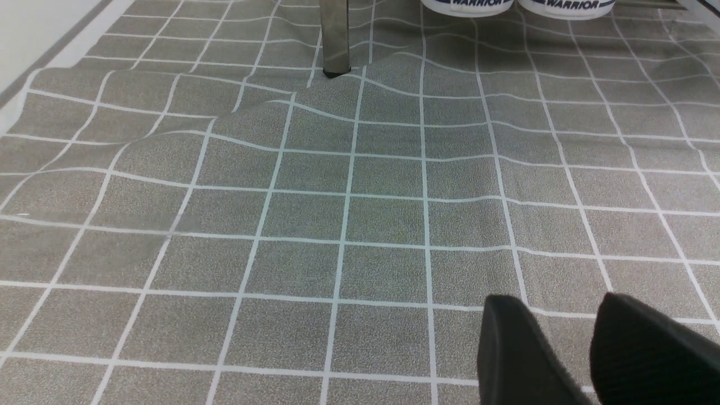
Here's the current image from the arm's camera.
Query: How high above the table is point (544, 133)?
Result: Measured up from the table, point (544, 133) is at 0.0 cm.
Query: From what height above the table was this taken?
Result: The lens's height over the table is 20.5 cm.
